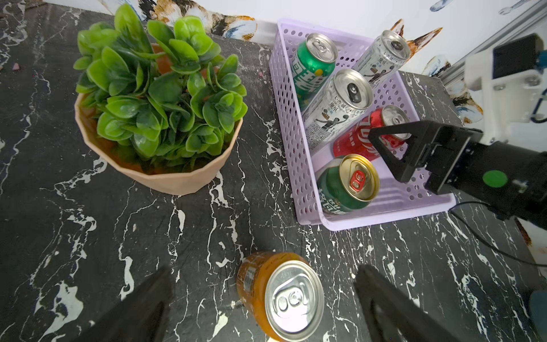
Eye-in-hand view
Input: camera to the red can near (361, 136) distance pls
Output: 0.299 meters
Input: Is the tool tip left of the red can near (361, 136)?
Output: yes
Input: Looking at the image, how far left or right of the fingertips is the light green can near (313, 64)?
Output: 0.068 meters right
Input: I need to center on the dark green can near (343, 187). Shift left or right?
Output: right
Input: Tell me how much farther the gripper must advance to line up with the potted green plant.
Output: 0.091 meters
Input: Before approaching the slim silver-white can near (334, 109), how far must I move horizontally and vertically to be lined up?
Output: 0.079 meters right / 0.043 meters up
